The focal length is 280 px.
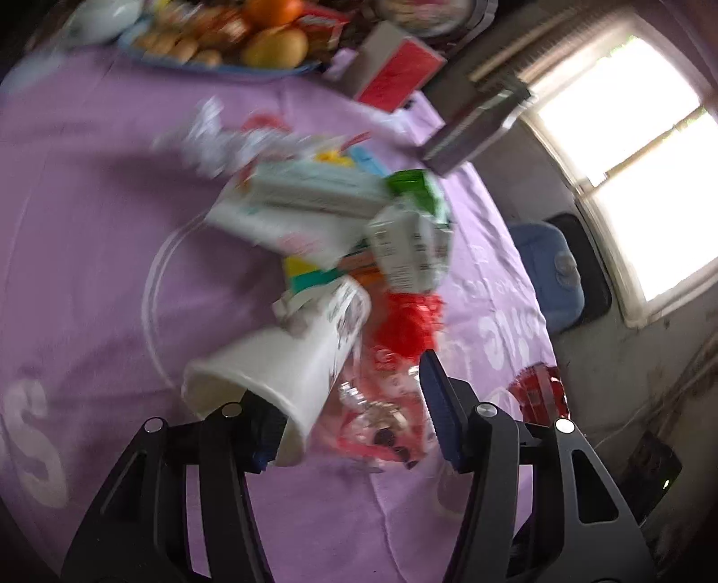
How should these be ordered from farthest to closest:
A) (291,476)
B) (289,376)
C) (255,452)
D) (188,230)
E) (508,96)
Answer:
1. (508,96)
2. (188,230)
3. (291,476)
4. (289,376)
5. (255,452)

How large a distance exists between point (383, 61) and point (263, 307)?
1.239ft

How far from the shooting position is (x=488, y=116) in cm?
31.0

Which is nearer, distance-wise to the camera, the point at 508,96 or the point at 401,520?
the point at 401,520

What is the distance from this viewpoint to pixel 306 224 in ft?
0.545

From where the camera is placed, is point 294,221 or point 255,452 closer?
point 255,452

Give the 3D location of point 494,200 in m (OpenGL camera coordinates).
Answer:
(0.644, 0.414, -1.167)

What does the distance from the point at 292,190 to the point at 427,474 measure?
0.225m

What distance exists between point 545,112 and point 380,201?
1377 millimetres

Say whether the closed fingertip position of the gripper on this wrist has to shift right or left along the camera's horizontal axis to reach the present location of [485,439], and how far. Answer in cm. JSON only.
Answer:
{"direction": "right", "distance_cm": 3.6}

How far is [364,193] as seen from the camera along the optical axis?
180 mm

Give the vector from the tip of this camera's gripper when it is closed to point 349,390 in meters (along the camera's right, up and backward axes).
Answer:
(-0.006, -0.029, -0.031)

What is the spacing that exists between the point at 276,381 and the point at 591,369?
4.057 ft

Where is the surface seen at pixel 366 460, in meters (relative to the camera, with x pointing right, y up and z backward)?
(0.004, -0.113, -0.154)

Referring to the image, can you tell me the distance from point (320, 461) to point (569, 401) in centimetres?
120.9

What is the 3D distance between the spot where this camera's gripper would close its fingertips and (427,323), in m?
0.072

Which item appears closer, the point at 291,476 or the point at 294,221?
the point at 291,476

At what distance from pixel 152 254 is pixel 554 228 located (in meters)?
1.070

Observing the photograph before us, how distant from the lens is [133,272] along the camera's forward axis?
11.9 cm

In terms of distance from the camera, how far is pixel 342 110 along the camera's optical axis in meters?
0.325

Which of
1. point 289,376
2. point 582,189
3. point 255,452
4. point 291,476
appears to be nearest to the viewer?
point 255,452

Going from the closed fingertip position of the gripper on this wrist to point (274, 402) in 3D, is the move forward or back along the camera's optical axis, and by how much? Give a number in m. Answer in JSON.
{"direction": "back", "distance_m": 0.050}

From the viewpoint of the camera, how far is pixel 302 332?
11.9 cm

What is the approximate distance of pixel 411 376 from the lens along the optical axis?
0.611ft

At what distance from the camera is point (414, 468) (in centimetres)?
16.9

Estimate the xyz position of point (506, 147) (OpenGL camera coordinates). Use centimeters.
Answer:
(70.9, 67.2, -107.3)

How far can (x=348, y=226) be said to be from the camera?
0.179 metres
